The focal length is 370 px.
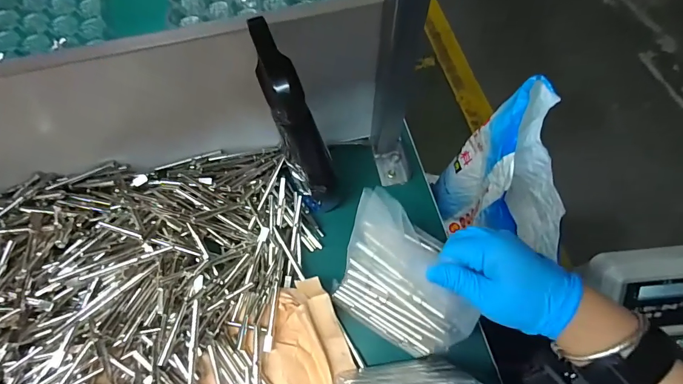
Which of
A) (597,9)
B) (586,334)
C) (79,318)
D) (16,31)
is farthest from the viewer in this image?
(597,9)

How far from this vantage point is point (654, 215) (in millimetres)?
1514

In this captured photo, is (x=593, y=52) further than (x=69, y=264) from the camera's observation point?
Yes

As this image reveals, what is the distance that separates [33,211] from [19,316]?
12.3 centimetres

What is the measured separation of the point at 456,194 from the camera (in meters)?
0.903

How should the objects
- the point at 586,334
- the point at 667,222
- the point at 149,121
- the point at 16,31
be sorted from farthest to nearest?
1. the point at 667,222
2. the point at 16,31
3. the point at 149,121
4. the point at 586,334

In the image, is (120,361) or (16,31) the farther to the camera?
(16,31)

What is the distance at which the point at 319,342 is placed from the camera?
408 mm

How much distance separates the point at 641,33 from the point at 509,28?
786 mm

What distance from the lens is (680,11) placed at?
5.278ft

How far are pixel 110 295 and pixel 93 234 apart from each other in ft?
0.249

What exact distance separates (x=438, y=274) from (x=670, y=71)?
1.815 meters

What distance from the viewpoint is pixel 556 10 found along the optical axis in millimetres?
1962

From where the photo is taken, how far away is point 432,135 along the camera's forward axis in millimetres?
1494

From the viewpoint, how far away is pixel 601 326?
260mm

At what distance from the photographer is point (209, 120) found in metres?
0.495

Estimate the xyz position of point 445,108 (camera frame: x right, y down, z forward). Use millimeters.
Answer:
(413, -335, 1476)

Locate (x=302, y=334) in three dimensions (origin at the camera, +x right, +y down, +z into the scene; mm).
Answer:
(-46, 165, 430)

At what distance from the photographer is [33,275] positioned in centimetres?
39.6

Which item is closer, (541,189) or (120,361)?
(120,361)

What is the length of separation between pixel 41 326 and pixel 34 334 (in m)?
0.012

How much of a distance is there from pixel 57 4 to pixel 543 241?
957mm

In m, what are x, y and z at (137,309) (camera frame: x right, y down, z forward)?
(-0.223, 0.128, 0.405)
